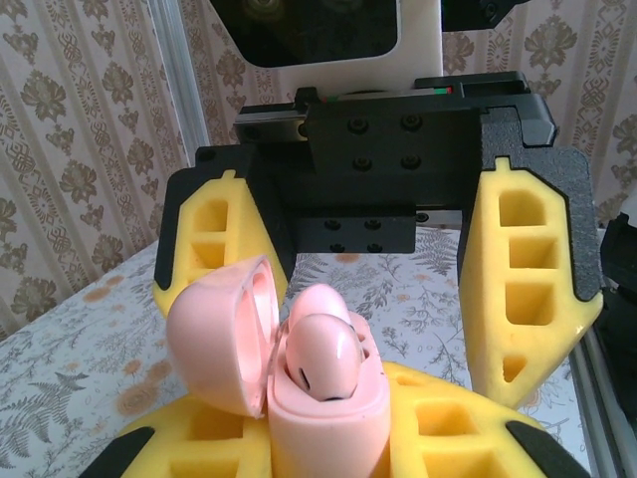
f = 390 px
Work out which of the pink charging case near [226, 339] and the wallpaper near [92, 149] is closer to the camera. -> The pink charging case.
